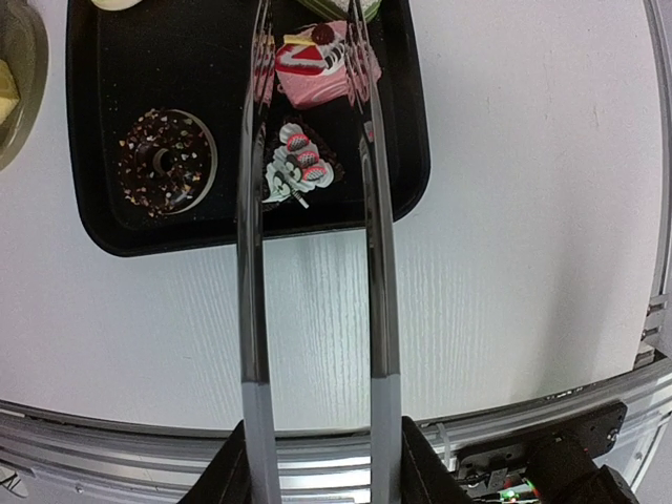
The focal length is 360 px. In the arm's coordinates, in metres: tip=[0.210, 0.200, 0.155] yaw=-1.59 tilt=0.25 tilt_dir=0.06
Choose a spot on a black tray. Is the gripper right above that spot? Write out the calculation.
Black tray: at (160, 53)
Where the gripper would land: (330, 278)
Error right in the image ≈ -0.119 m
Error up in the image ≈ 0.168 m
Image right, in the arm's axes = (cos(yaw), sin(yaw)) = (cos(-1.59), sin(-1.59)) = (-0.019, -1.000)
Image up, in the arm's axes = (-sin(yaw), cos(yaw)) = (1.000, -0.019)
Move = error right × image right + error up × image up = -0.119 × (-0.019, -1.000) + 0.168 × (1.000, -0.019) = (0.170, 0.116) m
New position = tip + move = (0.210, 0.200) + (0.170, 0.116) = (0.380, 0.316) m
Distance to move = √(0.170² + 0.116²) = 0.206 m
Lined up (within 0.02 m)? 0.206 ≥ 0.02, so no
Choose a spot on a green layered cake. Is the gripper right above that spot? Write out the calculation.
Green layered cake: at (328, 13)
Where the gripper would land: (330, 278)
Error right in the image ≈ 0.001 m
Error up in the image ≈ 0.177 m
Image right, in the arm's axes = (cos(yaw), sin(yaw)) = (cos(-1.59), sin(-1.59)) = (-0.019, -1.000)
Image up, in the arm's axes = (-sin(yaw), cos(yaw)) = (1.000, -0.019)
Move = error right × image right + error up × image up = 0.001 × (-0.019, -1.000) + 0.177 × (1.000, -0.019) = (0.177, -0.004) m
New position = tip + move = (0.210, 0.200) + (0.177, -0.004) = (0.387, 0.196) m
Distance to move = √(0.177² + (-0.004)²) = 0.177 m
Lined up (within 0.02 m)? 0.177 ≥ 0.02, so no
